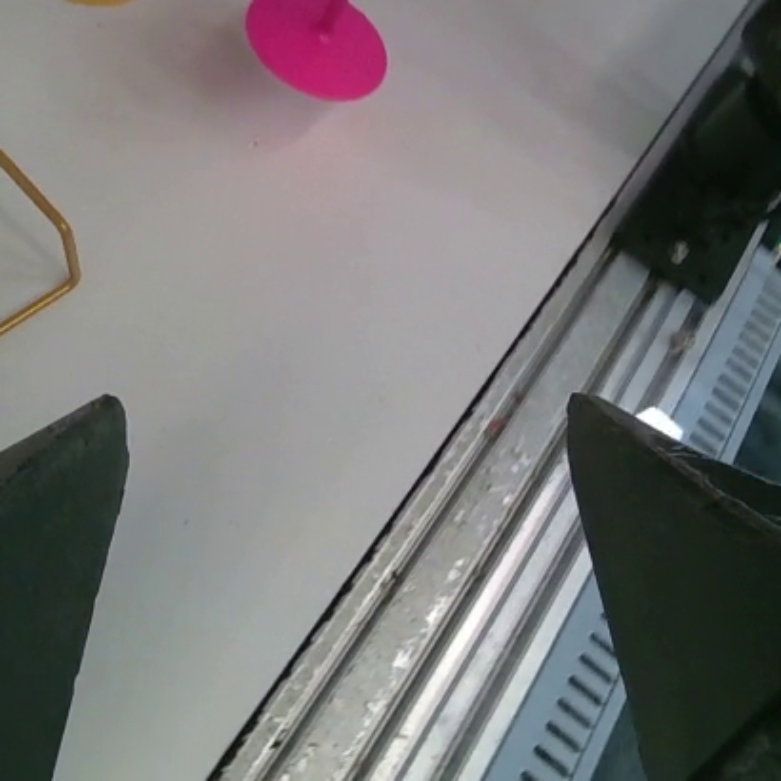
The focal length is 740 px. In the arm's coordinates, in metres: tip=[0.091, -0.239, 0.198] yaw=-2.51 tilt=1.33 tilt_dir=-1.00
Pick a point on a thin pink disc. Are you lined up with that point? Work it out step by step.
Thin pink disc: pixel (340, 65)
Where the gripper would land if lowered vertically: (246, 557)
Offset right in the picture: about 0.025 m
Offset up in the picture: about 0.222 m
Picture right, in the arm's axes = (cos(yaw), sin(yaw)) = (cos(-2.51), sin(-2.51)) = (-0.807, -0.590)
Picture up, in the arm's axes = (-sin(yaw), cos(yaw)) = (0.590, -0.807)
Move = offset right * picture right + offset up * picture up = 0.025 * (-0.807, -0.590) + 0.222 * (0.590, -0.807) = (0.111, -0.194) m
Goal = tip + move = (0.091, -0.239) + (0.111, -0.194) = (0.202, -0.433) m
Distance to move = sqrt(0.111^2 + (-0.194)^2) = 0.224 m
Lined up (within 0.02 m)? 0.224 >= 0.02, so no
